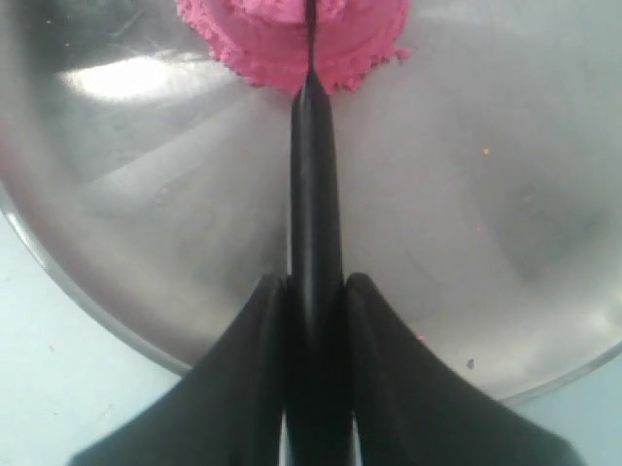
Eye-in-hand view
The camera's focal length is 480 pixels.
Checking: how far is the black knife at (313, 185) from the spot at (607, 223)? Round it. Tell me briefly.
~0.11 m
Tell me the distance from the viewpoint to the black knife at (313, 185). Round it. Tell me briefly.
0.13 m, roughly.
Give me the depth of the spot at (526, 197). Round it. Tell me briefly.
Looks like 0.17 m.
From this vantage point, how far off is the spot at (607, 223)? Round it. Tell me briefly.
Depth: 0.16 m.
